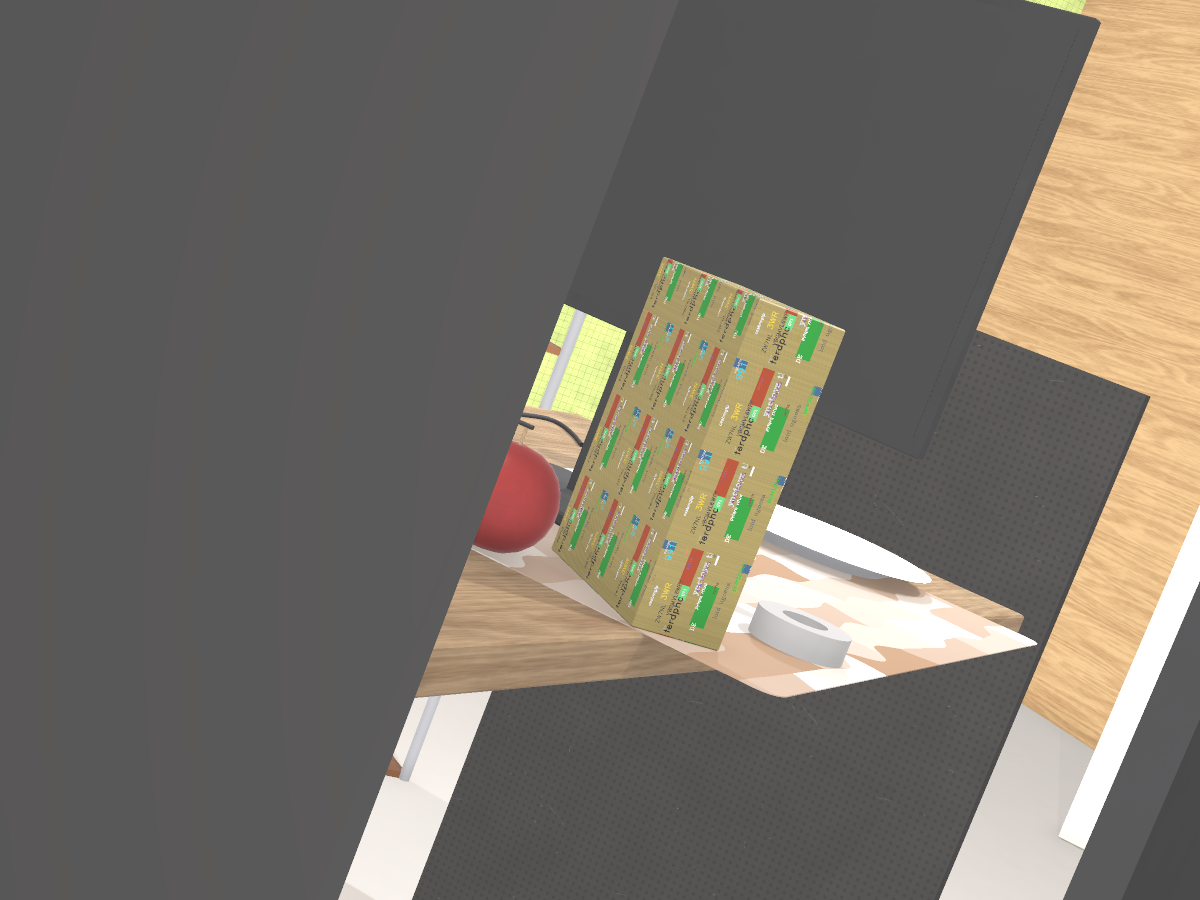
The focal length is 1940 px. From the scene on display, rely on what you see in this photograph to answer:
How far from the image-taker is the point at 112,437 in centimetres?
99.0

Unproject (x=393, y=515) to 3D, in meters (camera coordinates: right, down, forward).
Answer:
(-0.097, 0.031, 0.908)

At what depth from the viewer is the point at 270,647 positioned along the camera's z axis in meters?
0.936

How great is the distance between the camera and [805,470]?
2055mm

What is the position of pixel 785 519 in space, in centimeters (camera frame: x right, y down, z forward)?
(17.4, 6.5, 182.0)

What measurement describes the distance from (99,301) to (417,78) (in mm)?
215

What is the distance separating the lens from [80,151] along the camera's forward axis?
3.321ft

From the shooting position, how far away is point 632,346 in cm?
126.2

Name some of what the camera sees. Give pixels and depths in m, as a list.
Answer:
- box [694,452]: 1.134 m
- plate [837,548]: 1.796 m

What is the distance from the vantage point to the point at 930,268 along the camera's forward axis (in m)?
1.318

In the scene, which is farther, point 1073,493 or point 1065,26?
point 1073,493

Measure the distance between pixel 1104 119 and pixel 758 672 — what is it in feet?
15.624

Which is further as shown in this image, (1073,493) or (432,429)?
(1073,493)

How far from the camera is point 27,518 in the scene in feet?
3.325

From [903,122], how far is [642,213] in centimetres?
22.5

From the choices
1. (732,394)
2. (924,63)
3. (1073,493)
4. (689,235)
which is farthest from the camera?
(1073,493)

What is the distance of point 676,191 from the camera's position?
4.781 feet

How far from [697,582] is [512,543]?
11.7 cm
